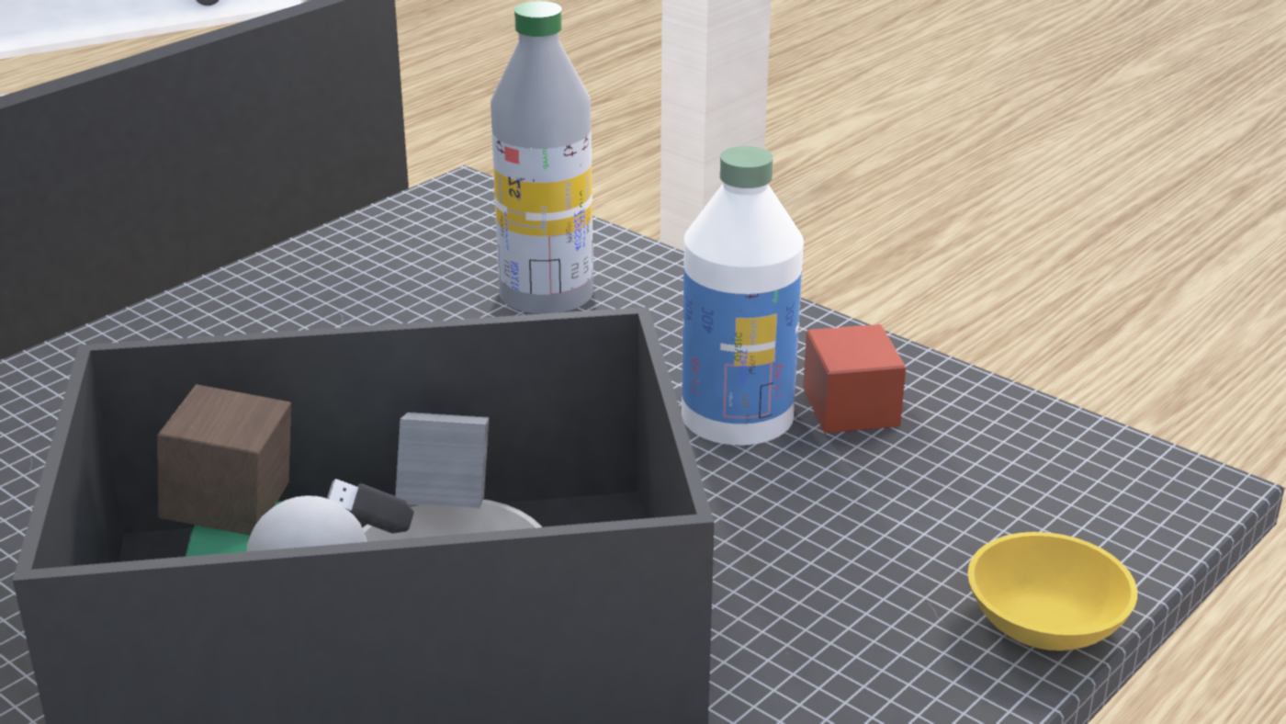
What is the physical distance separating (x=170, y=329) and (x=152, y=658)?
1.435ft

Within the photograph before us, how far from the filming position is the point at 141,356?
35.01 inches

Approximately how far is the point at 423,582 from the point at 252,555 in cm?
7.5

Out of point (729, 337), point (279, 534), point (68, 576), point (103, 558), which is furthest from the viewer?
point (729, 337)

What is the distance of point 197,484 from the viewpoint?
2.737 feet

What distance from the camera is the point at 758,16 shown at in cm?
265.5

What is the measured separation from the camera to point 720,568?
3.024 feet

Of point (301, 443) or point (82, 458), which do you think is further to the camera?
point (301, 443)

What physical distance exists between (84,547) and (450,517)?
0.613 ft

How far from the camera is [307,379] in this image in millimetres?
910

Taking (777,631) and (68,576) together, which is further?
(777,631)

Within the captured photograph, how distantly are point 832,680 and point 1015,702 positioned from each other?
0.089 meters

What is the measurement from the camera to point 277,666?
76.1cm

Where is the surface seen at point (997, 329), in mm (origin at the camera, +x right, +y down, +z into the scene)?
(541, -50, 2606)

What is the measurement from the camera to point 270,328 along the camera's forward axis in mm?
1147

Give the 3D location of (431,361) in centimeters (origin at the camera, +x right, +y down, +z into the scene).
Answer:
(-11.4, 0.0, 91.5)

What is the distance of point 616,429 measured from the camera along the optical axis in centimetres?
95.5
